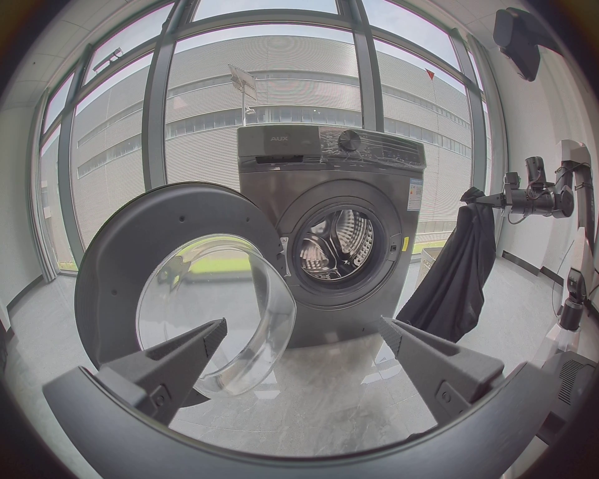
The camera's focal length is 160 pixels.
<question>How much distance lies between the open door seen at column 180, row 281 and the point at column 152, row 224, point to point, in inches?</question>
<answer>About 3.5 in.</answer>
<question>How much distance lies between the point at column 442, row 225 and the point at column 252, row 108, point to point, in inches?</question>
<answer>About 77.0 in.</answer>
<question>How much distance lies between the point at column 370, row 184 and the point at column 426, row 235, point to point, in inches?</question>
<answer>About 54.2 in.</answer>
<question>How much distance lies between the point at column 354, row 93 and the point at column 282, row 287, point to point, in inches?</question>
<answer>About 51.4 in.</answer>
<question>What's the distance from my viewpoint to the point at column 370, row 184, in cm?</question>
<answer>That's 43.8 cm.</answer>
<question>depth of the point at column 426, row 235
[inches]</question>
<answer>Estimated at 52.7 in.</answer>
